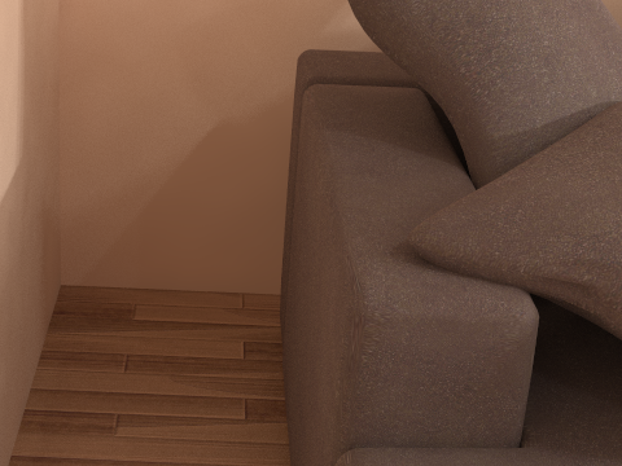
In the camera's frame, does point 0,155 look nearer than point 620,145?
No

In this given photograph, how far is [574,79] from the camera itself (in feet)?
6.72

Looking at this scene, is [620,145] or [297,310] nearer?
[620,145]

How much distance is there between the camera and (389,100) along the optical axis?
2327 mm

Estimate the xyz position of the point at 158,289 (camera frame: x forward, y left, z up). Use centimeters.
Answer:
(313, 42, -15)

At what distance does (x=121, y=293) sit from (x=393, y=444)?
62.7 inches

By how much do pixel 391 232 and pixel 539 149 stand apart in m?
0.39

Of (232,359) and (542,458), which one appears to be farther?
(232,359)

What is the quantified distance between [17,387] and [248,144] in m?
0.90

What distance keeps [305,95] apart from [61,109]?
0.81 metres

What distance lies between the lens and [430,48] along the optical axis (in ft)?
6.52

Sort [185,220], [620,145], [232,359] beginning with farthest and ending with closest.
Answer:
[185,220]
[232,359]
[620,145]

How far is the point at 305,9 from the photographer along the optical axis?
2.83m

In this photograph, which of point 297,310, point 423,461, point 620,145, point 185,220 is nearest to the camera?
point 423,461

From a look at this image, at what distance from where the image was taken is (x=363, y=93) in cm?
236

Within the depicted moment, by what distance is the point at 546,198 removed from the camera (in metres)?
1.68

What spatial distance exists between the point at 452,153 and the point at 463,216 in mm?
441

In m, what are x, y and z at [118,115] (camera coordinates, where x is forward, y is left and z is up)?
(2.91, 0.49, 0.30)

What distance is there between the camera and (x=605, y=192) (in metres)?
1.70

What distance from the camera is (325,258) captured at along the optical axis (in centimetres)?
182

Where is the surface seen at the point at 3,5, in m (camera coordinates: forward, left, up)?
(2.04, 0.56, 0.42)

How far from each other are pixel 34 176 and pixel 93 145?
433 millimetres

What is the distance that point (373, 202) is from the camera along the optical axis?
6.04ft
